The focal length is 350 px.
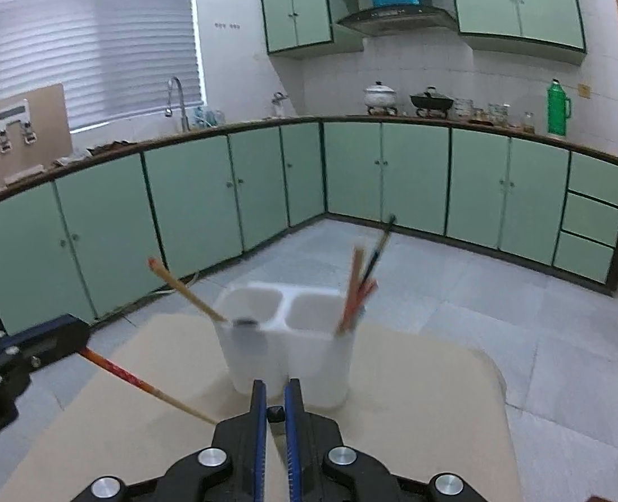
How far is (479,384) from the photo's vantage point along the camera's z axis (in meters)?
0.376

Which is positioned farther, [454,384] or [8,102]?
[8,102]

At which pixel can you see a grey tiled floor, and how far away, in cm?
(556, 323), 126.2 cm

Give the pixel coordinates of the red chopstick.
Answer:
[140,383]

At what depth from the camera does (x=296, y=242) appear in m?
2.205

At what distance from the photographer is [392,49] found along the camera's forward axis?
7.556ft

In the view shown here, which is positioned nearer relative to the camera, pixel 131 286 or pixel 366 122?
pixel 131 286

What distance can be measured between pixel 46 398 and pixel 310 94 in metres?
2.962

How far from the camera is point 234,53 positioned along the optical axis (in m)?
2.251

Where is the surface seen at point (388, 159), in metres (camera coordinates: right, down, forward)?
(0.518, -0.595, 2.146)

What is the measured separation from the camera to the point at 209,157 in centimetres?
166.3

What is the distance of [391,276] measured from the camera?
1.727 metres

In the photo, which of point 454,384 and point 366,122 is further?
point 366,122

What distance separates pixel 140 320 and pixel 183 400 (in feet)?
4.038

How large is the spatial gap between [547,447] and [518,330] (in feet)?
1.985

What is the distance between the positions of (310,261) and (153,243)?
2.793ft

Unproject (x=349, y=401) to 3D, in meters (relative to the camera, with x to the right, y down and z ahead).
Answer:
(0.050, 0.172, 0.372)

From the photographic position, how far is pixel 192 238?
1688mm

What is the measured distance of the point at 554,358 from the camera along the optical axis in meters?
1.063
